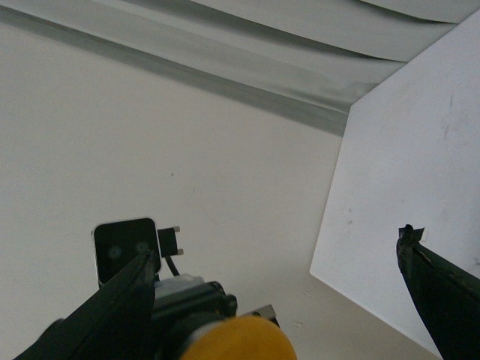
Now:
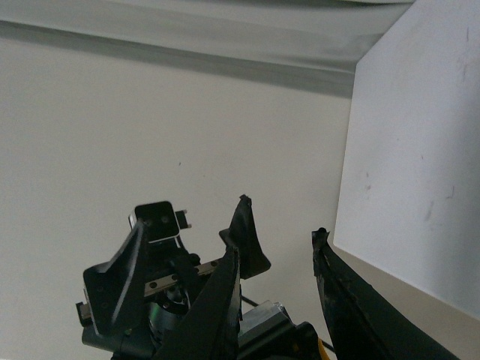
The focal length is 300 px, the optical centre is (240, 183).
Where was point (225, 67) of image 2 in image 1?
[229, 89]
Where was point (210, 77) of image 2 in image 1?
[214, 97]
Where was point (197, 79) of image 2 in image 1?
[201, 97]
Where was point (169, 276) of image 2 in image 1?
moved
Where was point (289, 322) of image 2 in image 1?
moved
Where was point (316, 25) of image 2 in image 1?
[320, 66]
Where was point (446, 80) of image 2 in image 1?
[430, 136]
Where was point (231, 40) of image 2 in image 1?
[239, 66]
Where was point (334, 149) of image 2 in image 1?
[321, 181]
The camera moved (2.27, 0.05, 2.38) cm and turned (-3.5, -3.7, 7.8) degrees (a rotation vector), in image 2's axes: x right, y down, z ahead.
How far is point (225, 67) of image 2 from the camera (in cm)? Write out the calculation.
In image 1: (229, 89)
Lens distortion: small
Without the rotation = (229, 89) rotated by (3.5, 3.7, -7.8) degrees = (234, 70)
Shift in x = 234 - 225 = 9 px, too small to triangulate
Estimated depth: about 75.8 cm
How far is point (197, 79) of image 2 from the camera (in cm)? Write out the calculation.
In image 1: (201, 97)
Lens distortion: small
Without the rotation = (201, 97) rotated by (3.5, 3.7, -7.8) degrees = (207, 82)
Shift in x = 207 - 197 = 10 px
Pixels from centre = 207 - 240 = -33 px
Depth = (focal length * move right - pixels from centre * move ahead) / shift = (300 * 2.27 - (-33) * 2.38) / 10 = (681 - (-78.54)) / 10 = 759.54 / 10 = 76.0 cm
